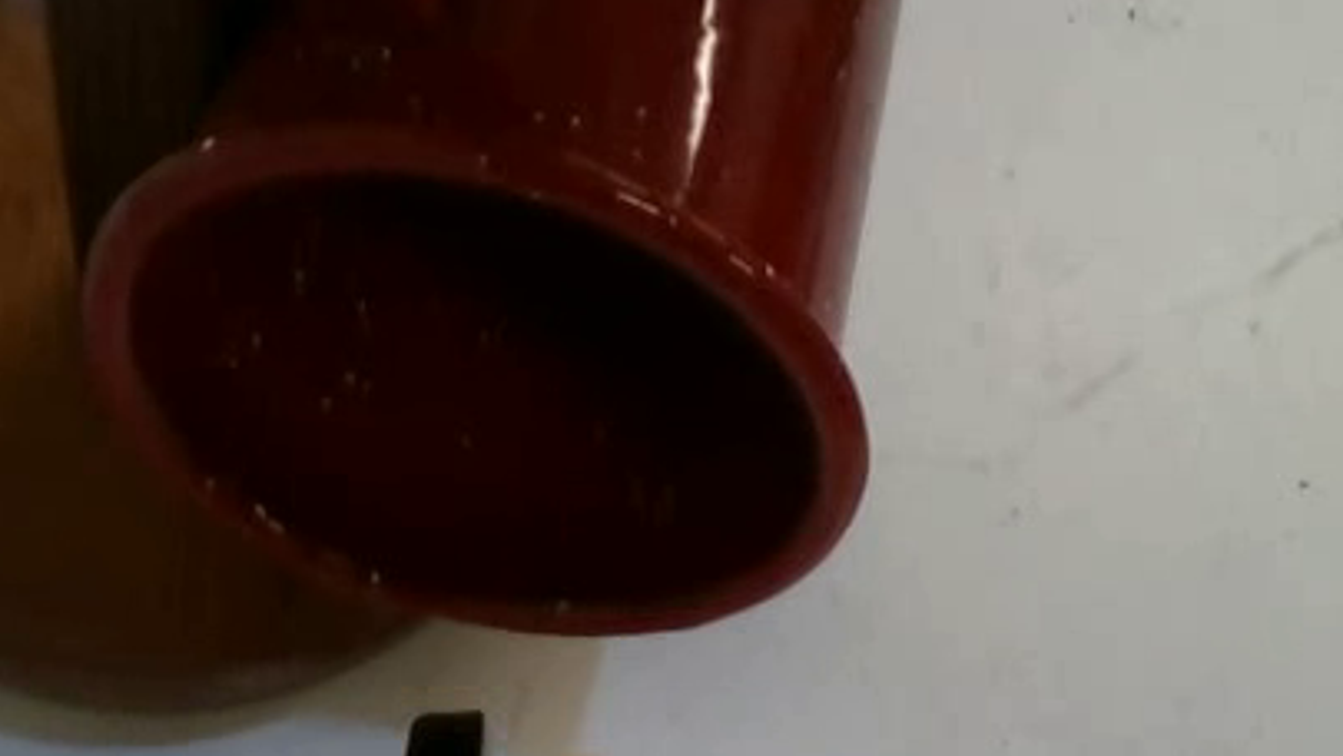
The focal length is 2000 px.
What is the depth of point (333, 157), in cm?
22.3
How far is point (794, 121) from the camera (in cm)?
24.2
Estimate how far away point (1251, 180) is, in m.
0.390
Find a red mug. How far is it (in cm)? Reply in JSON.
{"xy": [475, 306], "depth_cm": 30.5}
